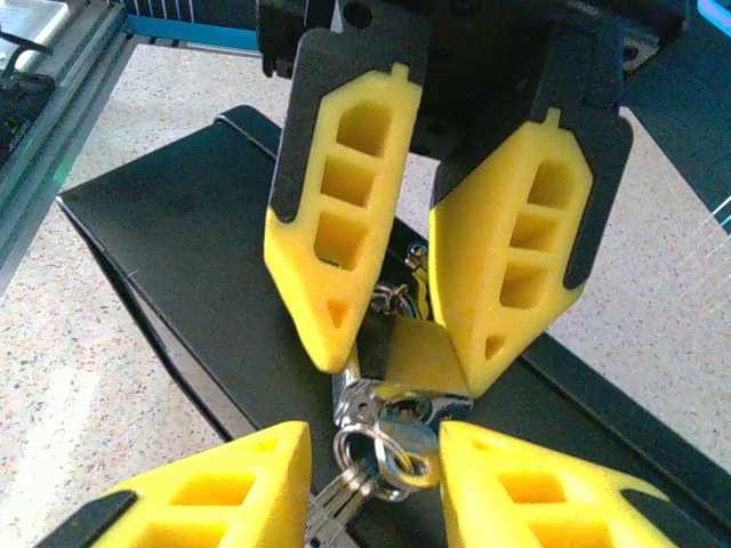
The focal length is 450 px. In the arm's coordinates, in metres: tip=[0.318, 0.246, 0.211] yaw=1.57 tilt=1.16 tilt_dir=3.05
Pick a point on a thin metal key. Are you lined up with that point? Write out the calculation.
Thin metal key: at (340, 499)
Going straight down, the gripper lands at: (373, 444)
Offset right in the picture ≈ -0.005 m
Offset up in the picture ≈ -0.008 m
Picture right, in the arm's axes = (cos(yaw), sin(yaw)) = (cos(1.57), sin(1.57)) = (0.001, 1.000)
Picture up, in the arm's axes = (-sin(yaw), cos(yaw)) = (-1.000, 0.001)
Move = offset right × picture right + offset up × picture up = -0.005 × (0.001, 1.000) + (-0.008) × (-1.000, 0.001) = (0.008, -0.005) m
Goal = tip + move = (0.318, 0.246) + (0.008, -0.005) = (0.326, 0.241) m
Distance to move = √(0.008² + (-0.005)²) = 0.009 m
Lined up (within 0.02 m)? 0.009 < 0.02, so yes
